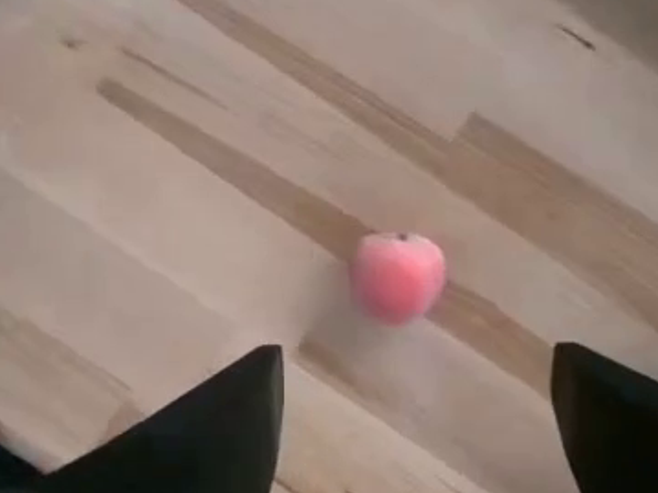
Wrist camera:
Prompt: Any idea how far the point at (567,319) is from the small pink fruit at (396,279)? No need to be exact.
Response: 71 millimeters.

Prompt: Guess how far the small pink fruit at (396,279) is from the lens. No need to be exact.
Response: 196 millimeters.

Prompt: Compute the depth of the point at (231,394) in camera coordinates. No need to be exact.
Response: 84 millimeters.

Prompt: How far apart are the point at (231,394) and the point at (237,440) in real space, point to point? No need to be exact.
Response: 7 millimeters.

Prompt: Give the depth of the point at (567,319) relative to the camera. No need to be exact.
Response: 215 millimeters.

